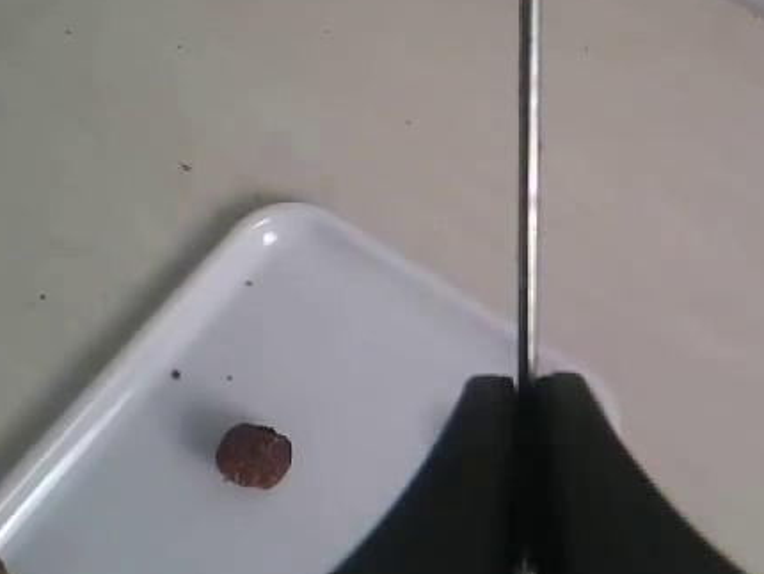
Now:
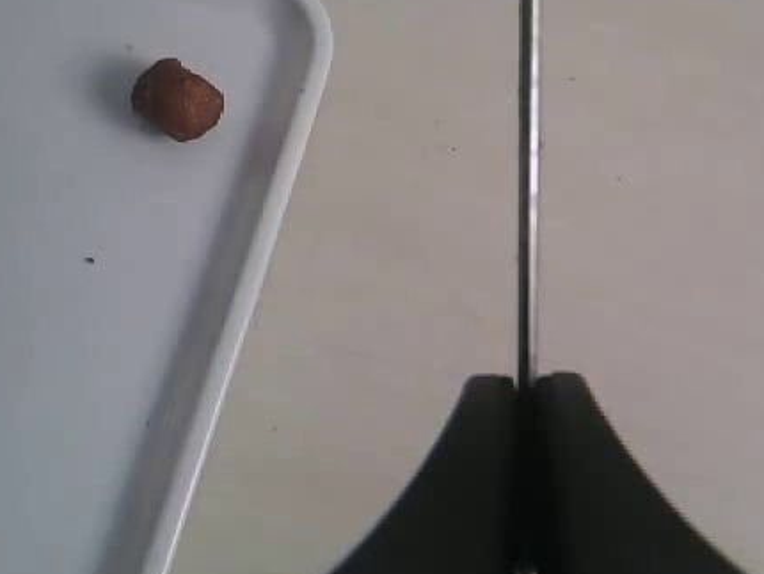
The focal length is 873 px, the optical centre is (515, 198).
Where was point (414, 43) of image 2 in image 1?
[674, 452]
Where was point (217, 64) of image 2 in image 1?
hidden
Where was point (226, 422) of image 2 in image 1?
out of view
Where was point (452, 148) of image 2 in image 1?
hidden
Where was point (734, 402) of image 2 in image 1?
out of view
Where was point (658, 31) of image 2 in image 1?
out of view
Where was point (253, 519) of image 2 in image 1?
out of view
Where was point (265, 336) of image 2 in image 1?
out of view
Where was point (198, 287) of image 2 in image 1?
out of view
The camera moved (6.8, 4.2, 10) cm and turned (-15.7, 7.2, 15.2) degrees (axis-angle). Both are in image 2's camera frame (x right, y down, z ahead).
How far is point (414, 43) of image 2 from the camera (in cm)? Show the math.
Same point in image 1: (674, 452)
Lens distortion: small
With the camera's turn undone = (674, 452) rotated by (15.7, -7.2, -15.2) degrees = (587, 173)
Parallax in x = 587 - 414 = 173 px
Pixels from centre = 587 - 515 = 72 px
Depth = (focal length × move right - pixels from centre × move ahead) / parallax = (873 × 6.8 - 72 × 10) / 173 = (5936.4 - 720) / 173 = 5216.4 / 173 = 30.2 cm
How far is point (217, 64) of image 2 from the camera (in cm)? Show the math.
Same point in image 1: hidden, so can't triangulate
Depth ≈ 28.7 cm
